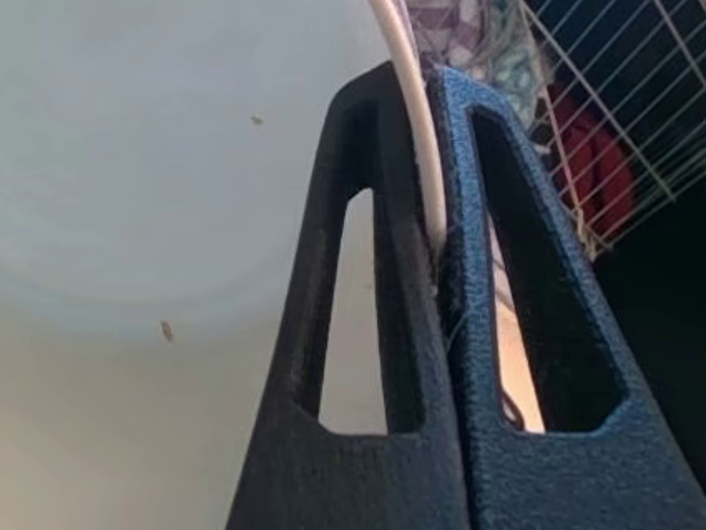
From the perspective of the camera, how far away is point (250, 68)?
162mm

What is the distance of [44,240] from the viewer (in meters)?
0.187

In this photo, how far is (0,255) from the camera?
0.617 ft

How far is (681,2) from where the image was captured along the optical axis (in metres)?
0.944

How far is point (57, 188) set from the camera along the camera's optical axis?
18.2 centimetres

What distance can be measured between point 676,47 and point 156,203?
87.5 cm

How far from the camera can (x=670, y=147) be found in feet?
3.346

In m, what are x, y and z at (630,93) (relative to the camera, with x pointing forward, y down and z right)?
(0.995, -0.161, 0.260)

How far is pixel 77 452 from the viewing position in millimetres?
181

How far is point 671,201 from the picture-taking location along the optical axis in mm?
1137

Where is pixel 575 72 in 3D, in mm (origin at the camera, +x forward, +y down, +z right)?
(975, -178, 205)

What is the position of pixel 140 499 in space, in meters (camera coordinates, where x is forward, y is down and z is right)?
(0.176, 0.037, -0.034)

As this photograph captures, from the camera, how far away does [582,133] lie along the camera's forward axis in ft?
3.335
